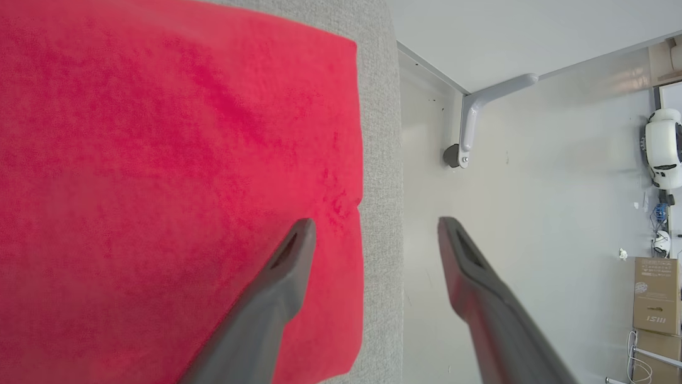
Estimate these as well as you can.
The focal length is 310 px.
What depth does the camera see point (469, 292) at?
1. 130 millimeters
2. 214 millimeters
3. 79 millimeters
3.
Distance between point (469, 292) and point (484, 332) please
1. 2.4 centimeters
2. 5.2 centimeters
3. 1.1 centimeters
3.
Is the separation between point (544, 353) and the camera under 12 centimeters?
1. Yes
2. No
1.
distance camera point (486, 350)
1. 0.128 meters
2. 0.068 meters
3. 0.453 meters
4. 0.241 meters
2.
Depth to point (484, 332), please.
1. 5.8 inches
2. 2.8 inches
2.
